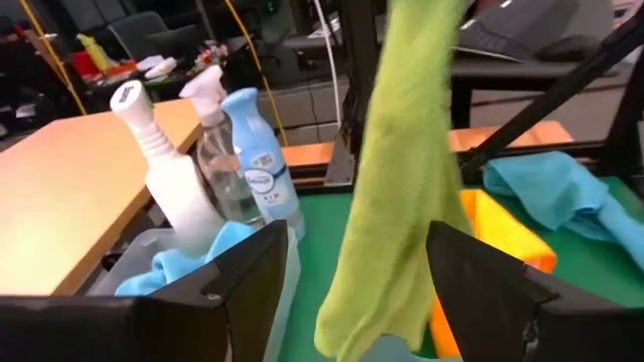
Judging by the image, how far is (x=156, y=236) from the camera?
1.656 ft

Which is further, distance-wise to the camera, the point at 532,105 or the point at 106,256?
the point at 106,256

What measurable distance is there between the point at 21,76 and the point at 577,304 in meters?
2.71

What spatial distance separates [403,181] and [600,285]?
1.284 ft

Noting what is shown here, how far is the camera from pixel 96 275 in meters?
0.57

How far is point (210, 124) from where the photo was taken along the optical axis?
1.450 feet

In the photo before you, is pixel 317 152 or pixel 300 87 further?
pixel 300 87

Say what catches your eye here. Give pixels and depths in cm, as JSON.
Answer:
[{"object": "green towel", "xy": [397, 191], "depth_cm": 10.8}]

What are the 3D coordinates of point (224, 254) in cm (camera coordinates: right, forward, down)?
(-2.4, 7.9, 1.7)

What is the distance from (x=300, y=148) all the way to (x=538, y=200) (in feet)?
1.49

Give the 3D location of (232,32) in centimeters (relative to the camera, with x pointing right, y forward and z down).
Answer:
(-82.2, 289.2, -135.6)

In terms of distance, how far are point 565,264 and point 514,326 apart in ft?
1.36

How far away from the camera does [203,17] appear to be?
2.84 meters

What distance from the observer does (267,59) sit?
286.9cm

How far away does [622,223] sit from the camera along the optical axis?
0.37 m

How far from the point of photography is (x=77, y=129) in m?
1.16

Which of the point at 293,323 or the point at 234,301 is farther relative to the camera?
the point at 293,323

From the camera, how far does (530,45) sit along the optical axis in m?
0.70
